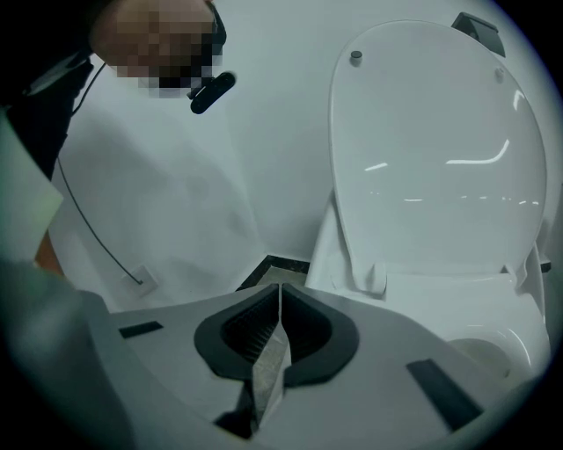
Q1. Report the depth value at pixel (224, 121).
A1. 52.5 centimetres

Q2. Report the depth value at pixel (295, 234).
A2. 65.5 centimetres

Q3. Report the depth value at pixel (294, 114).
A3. 41.9 centimetres

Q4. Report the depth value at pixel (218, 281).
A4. 54.2 centimetres

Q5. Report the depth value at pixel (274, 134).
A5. 48.2 centimetres

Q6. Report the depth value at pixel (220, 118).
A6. 50.3 centimetres

